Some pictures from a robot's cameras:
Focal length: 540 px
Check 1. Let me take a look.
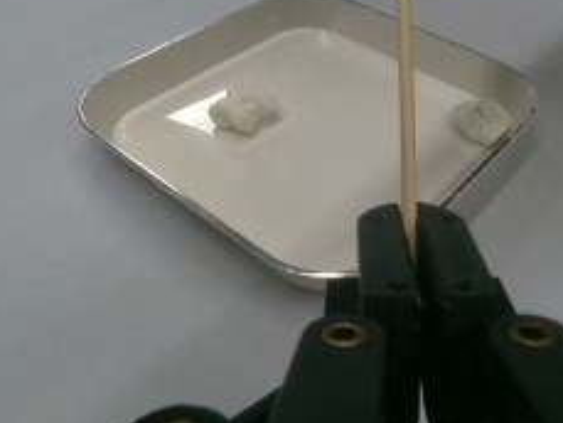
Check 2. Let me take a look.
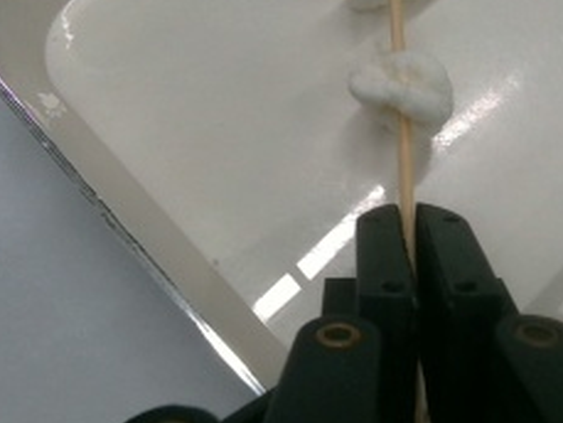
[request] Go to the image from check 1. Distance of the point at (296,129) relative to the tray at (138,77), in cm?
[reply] 7.2
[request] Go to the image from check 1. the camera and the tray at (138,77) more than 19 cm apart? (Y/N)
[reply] Y
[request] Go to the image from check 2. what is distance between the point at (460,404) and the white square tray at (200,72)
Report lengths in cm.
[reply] 9.7
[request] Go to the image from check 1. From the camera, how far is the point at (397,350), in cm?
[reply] 7.5
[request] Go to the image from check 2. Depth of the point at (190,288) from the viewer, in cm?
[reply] 11.1
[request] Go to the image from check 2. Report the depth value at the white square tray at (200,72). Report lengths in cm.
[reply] 13.3
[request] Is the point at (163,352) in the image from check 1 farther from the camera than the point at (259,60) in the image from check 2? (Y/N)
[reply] Y
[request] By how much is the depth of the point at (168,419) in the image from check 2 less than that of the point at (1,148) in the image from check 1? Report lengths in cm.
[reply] 17.3
